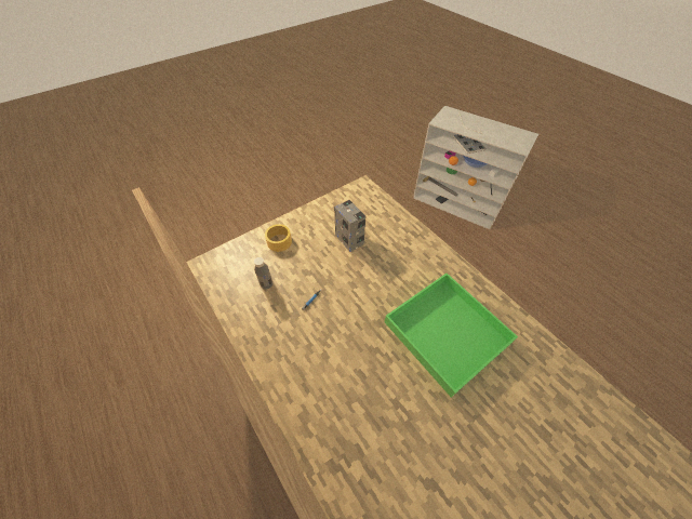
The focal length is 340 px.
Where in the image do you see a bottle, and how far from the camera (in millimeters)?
[263,274], 1067 millimeters

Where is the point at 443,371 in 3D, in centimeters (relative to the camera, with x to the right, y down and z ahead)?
(28.0, 32.0, 96.5)

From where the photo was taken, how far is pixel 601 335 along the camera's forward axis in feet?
6.653

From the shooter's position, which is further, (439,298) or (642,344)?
(642,344)

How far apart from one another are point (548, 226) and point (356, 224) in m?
2.078

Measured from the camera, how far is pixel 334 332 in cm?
104.1

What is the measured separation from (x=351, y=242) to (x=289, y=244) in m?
0.233

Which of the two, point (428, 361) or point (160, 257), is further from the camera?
point (160, 257)

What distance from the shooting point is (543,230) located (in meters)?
2.534

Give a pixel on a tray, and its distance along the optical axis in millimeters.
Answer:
(449,332), 1037 millimeters

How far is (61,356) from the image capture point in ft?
6.417

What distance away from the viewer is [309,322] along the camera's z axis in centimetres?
106.1

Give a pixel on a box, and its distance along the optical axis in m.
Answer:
(349, 225), 1.118 m

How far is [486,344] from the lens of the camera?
1.014 metres

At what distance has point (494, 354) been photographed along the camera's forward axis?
99.6 cm

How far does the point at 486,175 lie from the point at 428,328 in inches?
64.60

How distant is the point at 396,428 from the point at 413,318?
1.071 ft

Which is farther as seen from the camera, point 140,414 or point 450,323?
point 140,414

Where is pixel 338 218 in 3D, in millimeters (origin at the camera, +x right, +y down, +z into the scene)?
(-24, -141, 1172)

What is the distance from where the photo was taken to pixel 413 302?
1090mm
